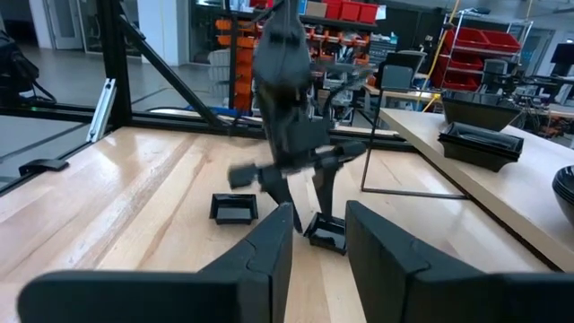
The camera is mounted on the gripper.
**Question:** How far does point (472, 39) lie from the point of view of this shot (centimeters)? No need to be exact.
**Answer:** about 345 centimeters

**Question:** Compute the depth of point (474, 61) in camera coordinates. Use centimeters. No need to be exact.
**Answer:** about 351 centimeters

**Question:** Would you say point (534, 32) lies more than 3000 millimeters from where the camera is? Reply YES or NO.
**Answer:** YES

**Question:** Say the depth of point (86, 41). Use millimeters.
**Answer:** about 4690 millimeters

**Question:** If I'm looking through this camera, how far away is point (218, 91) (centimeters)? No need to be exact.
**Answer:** about 268 centimeters

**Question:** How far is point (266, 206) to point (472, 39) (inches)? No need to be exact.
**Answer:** about 158 inches

